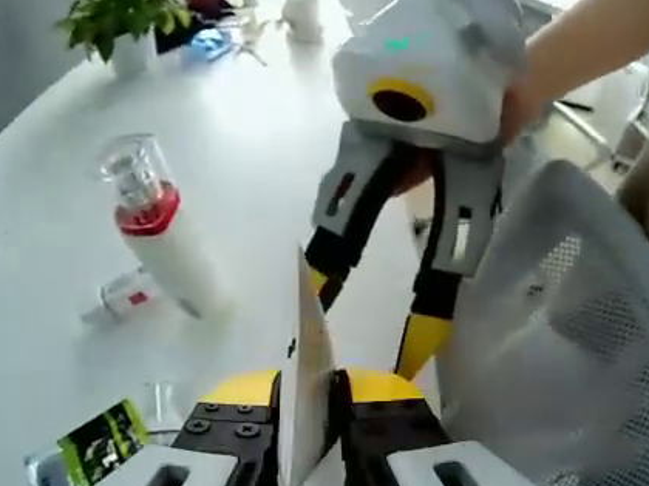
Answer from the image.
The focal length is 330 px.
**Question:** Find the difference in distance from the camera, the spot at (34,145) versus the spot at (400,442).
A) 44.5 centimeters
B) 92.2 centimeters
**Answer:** A) 44.5 centimeters

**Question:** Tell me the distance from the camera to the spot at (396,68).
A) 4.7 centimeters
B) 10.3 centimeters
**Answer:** B) 10.3 centimeters

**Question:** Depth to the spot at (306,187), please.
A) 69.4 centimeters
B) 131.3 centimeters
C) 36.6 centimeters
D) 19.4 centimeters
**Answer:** C) 36.6 centimeters

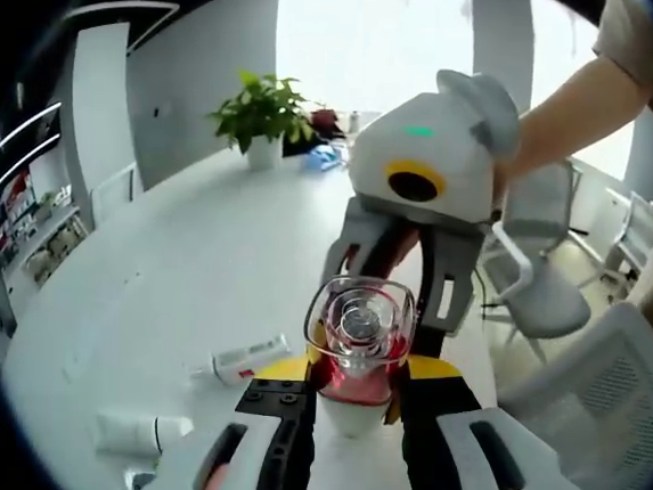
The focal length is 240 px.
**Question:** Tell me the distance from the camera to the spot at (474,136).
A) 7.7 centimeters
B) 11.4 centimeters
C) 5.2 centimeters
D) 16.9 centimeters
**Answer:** A) 7.7 centimeters

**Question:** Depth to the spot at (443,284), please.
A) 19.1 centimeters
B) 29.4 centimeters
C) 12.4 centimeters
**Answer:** C) 12.4 centimeters

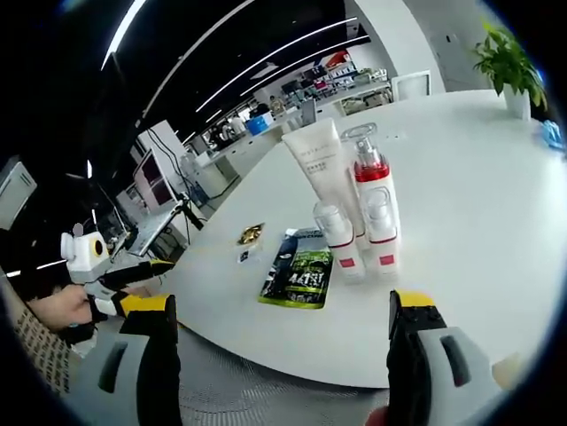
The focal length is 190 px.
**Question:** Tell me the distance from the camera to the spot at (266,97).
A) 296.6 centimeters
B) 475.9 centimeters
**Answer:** B) 475.9 centimeters

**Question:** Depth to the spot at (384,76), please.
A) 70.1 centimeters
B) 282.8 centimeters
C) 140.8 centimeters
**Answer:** B) 282.8 centimeters

